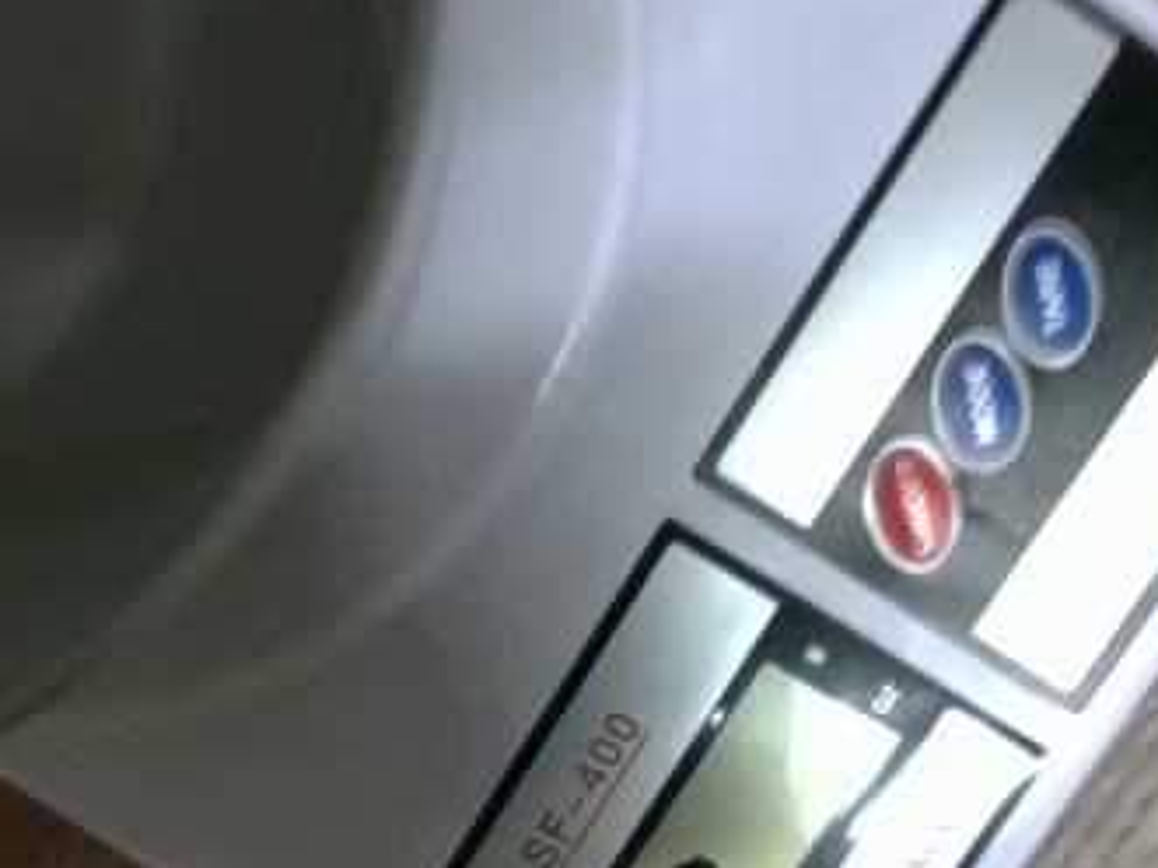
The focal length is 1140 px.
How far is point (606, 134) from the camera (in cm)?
12.8
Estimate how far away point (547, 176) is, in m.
0.128
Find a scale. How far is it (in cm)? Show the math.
Location: (890, 292)
Edge pixels: (380, 249), (1120, 728)
Size in pixels = sqrt((1120 - 380)^2 + (728 - 249)^2) = 881 px
Actual size: about 10.4 cm
Depth = focal length * actual size / size in pixels = 1140 * 10.4 / 881 = 13.5 cm
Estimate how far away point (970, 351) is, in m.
0.132
